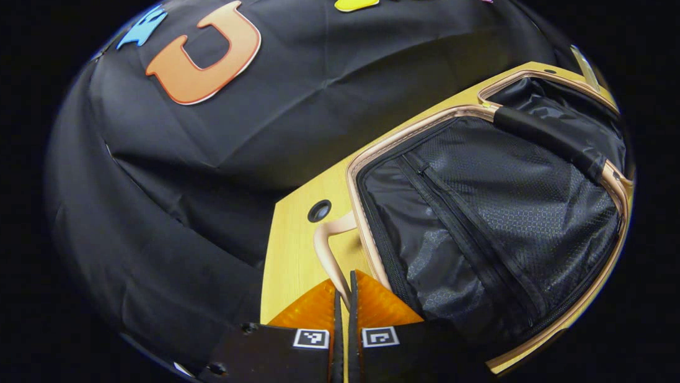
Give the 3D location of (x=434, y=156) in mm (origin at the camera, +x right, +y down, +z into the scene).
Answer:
(118, -49, 221)

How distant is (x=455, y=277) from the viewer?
4.87 inches

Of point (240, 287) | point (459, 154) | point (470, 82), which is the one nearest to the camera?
point (459, 154)

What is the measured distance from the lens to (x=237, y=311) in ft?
1.246

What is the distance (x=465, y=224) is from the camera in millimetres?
150

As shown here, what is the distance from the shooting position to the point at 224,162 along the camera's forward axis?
382mm

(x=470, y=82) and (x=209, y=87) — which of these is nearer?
(x=209, y=87)

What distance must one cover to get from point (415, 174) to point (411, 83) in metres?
0.269

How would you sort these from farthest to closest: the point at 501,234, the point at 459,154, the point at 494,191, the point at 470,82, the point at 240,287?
1. the point at 240,287
2. the point at 470,82
3. the point at 459,154
4. the point at 494,191
5. the point at 501,234

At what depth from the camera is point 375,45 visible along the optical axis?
11.15 inches

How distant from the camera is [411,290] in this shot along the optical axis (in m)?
0.134

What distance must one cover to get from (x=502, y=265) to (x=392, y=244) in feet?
0.349

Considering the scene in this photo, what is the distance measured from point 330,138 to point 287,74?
17.6cm

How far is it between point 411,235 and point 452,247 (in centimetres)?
4.4

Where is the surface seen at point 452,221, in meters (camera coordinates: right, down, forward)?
(0.105, 0.032, 0.161)

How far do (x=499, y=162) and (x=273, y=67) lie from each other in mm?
406

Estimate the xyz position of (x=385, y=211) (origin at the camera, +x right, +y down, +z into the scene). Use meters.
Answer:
(0.050, 0.025, 0.208)

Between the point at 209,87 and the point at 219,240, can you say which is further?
the point at 219,240

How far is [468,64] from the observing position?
0.302 metres

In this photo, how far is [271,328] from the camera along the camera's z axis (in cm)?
6.5

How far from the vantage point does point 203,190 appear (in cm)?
40.7

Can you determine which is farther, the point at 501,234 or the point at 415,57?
the point at 415,57

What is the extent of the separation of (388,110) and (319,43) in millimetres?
216
